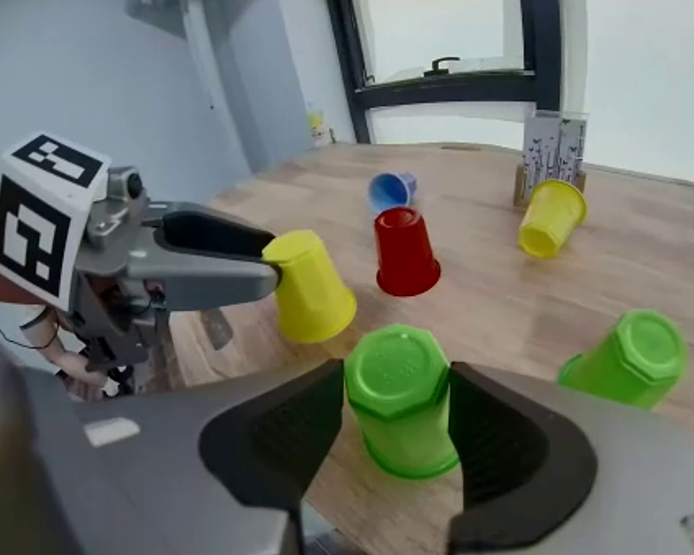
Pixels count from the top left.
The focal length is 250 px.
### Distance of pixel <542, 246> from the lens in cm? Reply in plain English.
21.1 centimetres or so.

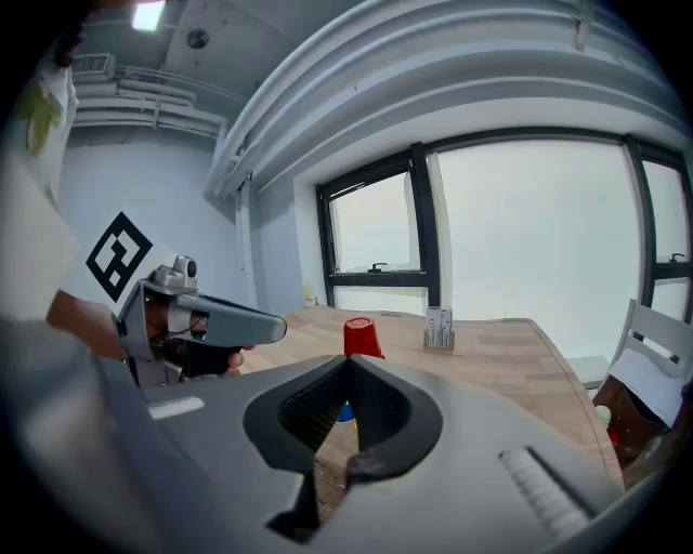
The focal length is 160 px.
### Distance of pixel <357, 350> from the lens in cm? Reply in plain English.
22.6 centimetres or so.

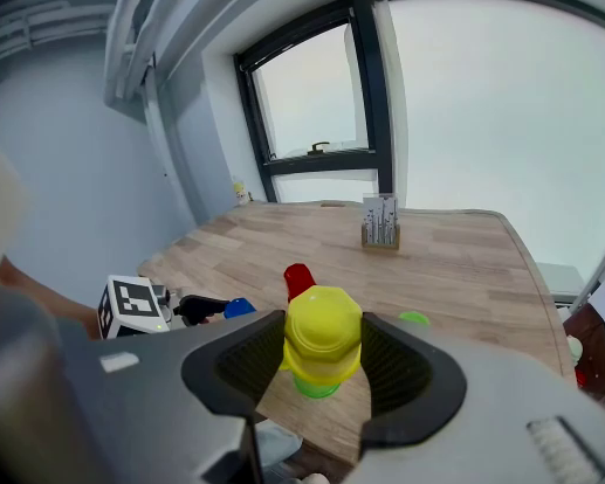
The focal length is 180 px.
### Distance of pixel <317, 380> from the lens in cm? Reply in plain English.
9.9 centimetres or so.

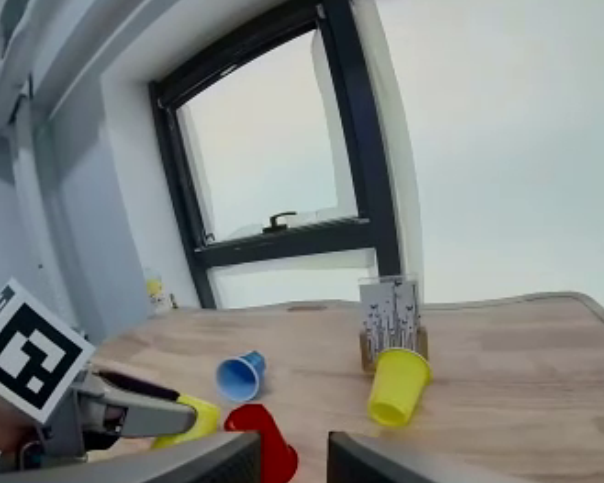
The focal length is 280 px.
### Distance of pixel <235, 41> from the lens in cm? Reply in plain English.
100.0 centimetres or so.

